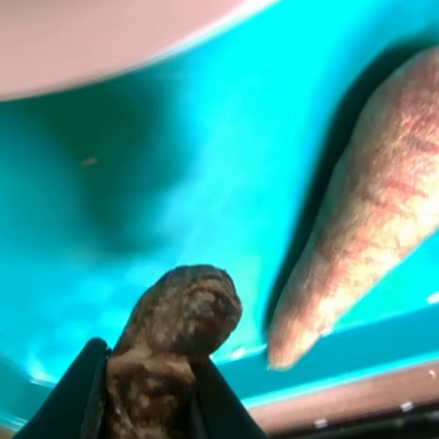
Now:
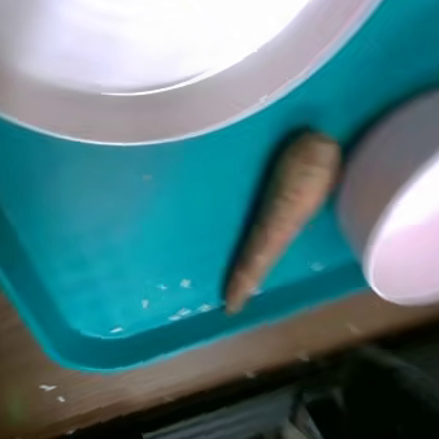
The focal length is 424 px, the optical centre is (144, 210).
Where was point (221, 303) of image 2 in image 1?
[264, 348]
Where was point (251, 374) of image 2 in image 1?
[322, 421]
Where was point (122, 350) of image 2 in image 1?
hidden
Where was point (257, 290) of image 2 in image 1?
[326, 328]
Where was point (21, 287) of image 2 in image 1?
out of view
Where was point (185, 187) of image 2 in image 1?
[166, 175]
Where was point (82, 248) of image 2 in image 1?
[8, 276]
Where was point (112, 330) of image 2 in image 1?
hidden
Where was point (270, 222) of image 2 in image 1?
[339, 243]
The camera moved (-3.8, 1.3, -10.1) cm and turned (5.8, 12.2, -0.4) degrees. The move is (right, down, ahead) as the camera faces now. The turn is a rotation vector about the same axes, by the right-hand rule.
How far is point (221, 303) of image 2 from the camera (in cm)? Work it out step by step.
Match in image 1: (264, 348)
Lens distortion: small
With the camera's turn undone = (264, 348) rotated by (-5.8, -12.2, 0.4) degrees = (172, 392)
Shift in y = 392 - 303 = 89 px
Pixels from centre = 392 - 210 = 182 px
Depth = (focal length * move down - pixels from centre * move ahead) / shift = (424 * 1.3 - 182 * (-10.1)) / 89 = (551.2 - (-1838.2)) / 89 = 2389.4 / 89 = 26.8 cm
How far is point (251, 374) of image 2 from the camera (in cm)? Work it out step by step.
Match in image 1: (322, 421)
Lens distortion: small
With the camera's turn undone = (322, 421) rotated by (-5.8, -12.2, 0.4) degrees = (228, 463)
Shift in y = 463 - 374 = 89 px
Pixels from centre = 463 - 210 = 253 px
Depth = (focal length * move down - pixels from centre * move ahead) / shift = (424 * 1.3 - 253 * (-10.1)) / 89 = (551.2 - (-2555.3)) / 89 = 3106.5 / 89 = 34.9 cm
